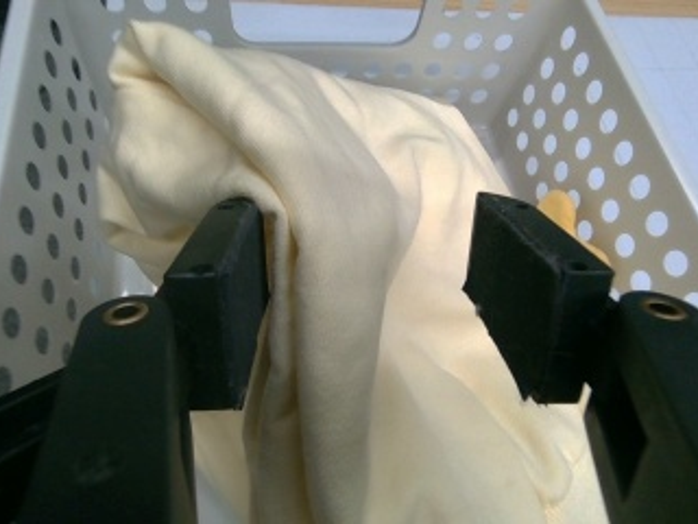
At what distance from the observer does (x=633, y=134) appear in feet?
0.554

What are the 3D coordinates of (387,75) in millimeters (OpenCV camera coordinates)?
(18, -87, 220)

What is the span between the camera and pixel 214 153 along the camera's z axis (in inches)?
4.31

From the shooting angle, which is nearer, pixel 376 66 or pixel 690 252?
pixel 690 252

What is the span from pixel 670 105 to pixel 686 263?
19.6cm

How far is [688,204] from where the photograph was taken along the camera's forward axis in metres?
0.150

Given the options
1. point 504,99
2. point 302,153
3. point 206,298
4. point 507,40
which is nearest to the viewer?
point 206,298

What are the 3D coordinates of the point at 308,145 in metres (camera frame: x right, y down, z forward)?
(-0.009, -0.026, 0.105)

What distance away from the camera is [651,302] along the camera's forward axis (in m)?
0.076

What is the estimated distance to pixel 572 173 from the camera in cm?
20.0

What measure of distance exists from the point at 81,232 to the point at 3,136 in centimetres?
4.8

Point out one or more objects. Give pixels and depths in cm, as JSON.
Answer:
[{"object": "white perforated basket", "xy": [14, 164], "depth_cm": 12.6}]

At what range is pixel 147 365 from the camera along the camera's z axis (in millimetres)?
62

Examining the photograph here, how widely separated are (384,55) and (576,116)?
8.6cm

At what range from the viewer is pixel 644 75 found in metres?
0.303

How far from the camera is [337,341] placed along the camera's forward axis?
101 millimetres

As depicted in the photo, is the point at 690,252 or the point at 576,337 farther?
the point at 690,252

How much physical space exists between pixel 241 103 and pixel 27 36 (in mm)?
90
